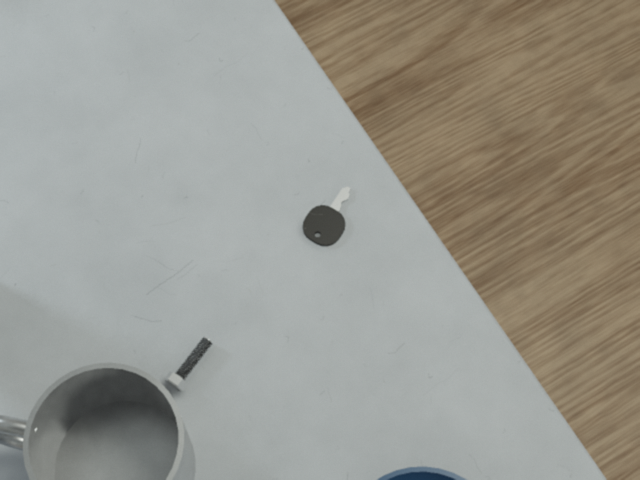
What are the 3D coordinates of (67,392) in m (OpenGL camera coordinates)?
(-0.143, -0.086, -0.690)

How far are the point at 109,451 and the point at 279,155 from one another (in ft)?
0.733

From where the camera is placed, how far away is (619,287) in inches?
57.80

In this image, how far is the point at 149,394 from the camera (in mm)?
713

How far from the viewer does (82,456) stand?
73.3cm

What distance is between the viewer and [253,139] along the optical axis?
32.15 inches

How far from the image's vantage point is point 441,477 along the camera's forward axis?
717 mm

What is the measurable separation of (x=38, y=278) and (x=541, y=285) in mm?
822

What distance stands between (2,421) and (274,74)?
11.99 inches

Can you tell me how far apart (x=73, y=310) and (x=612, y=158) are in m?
0.934

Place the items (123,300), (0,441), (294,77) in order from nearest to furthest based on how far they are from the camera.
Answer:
1. (0,441)
2. (123,300)
3. (294,77)

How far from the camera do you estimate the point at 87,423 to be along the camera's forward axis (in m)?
0.741

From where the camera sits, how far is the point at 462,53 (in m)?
1.581

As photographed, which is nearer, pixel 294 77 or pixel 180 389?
pixel 180 389

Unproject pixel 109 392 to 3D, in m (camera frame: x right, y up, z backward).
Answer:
(-0.125, -0.091, -0.724)

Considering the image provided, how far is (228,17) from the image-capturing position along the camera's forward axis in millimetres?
850

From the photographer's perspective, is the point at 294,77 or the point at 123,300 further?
the point at 294,77
